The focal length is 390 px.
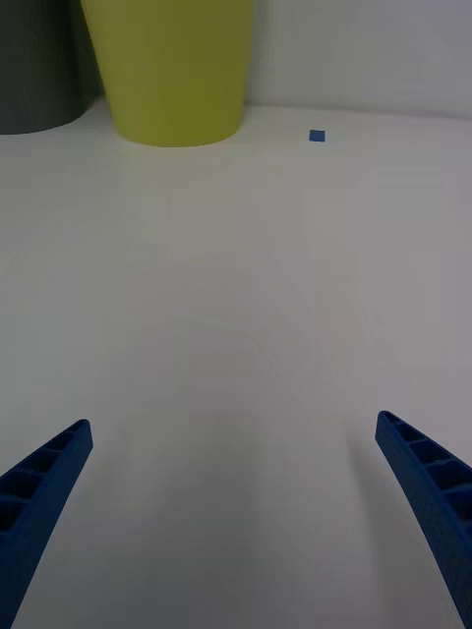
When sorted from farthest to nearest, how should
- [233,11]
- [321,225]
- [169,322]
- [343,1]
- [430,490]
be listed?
[343,1], [233,11], [321,225], [169,322], [430,490]

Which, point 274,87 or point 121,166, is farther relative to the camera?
point 274,87

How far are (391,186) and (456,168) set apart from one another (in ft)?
0.321

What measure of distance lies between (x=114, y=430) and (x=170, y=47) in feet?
1.159

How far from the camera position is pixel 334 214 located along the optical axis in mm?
333

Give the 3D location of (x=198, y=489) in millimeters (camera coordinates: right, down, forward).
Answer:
(-14, 74, 164)

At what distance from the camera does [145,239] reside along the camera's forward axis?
299mm

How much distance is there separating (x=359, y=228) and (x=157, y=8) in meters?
0.261

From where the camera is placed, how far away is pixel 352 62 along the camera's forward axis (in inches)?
19.60

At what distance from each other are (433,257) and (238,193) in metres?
0.175

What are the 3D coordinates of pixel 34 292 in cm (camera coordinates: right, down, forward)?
(-12.9, -1.6, 25.1)

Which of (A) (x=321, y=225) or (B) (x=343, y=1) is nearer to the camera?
(A) (x=321, y=225)

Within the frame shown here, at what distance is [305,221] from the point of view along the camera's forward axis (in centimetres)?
32.4

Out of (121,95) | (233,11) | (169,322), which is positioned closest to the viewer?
(169,322)

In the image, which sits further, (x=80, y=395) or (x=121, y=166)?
(x=121, y=166)

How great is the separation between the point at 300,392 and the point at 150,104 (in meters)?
0.347

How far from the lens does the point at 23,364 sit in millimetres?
210

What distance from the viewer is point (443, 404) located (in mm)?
198

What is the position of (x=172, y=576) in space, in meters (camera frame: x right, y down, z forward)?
(-0.022, 0.096, 0.141)

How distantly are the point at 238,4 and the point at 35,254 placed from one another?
0.300 metres

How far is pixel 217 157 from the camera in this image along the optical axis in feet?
1.354

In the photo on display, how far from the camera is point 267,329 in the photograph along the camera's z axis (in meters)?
0.233

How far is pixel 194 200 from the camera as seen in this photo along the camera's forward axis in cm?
34.4
